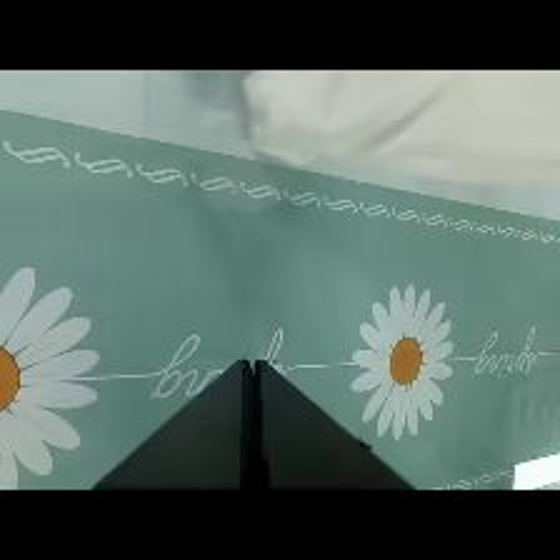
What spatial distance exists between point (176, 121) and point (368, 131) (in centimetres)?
16.1

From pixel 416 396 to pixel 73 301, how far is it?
29.8 cm

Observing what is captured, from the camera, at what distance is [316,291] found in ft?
1.383

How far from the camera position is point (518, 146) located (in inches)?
22.06

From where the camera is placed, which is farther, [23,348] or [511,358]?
[511,358]

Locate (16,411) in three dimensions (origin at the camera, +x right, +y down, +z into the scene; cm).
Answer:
(-12.4, 6.1, 30.3)

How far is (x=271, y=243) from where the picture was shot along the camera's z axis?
39.6 centimetres

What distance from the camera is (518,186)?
0.567 metres

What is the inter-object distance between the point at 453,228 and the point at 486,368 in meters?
0.138

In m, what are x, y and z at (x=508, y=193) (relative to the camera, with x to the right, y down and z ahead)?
(0.231, -0.090, 0.559)

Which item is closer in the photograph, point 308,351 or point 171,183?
point 171,183

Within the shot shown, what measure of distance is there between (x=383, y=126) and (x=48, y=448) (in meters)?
0.322

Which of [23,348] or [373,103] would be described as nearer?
[23,348]

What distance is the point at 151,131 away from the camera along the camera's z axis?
0.340m

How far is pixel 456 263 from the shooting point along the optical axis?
0.516 m

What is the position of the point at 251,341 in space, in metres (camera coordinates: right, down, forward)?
(-0.006, 0.033, 0.389)

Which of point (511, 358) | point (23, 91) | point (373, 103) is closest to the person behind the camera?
point (23, 91)

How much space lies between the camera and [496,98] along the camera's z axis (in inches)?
21.08

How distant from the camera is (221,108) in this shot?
1.203 feet

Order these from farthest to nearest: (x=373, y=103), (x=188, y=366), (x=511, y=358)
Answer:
(x=511, y=358) > (x=373, y=103) > (x=188, y=366)

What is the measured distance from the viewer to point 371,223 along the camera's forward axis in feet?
1.481

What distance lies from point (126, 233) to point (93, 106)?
7.0 centimetres

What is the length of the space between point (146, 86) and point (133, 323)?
134mm
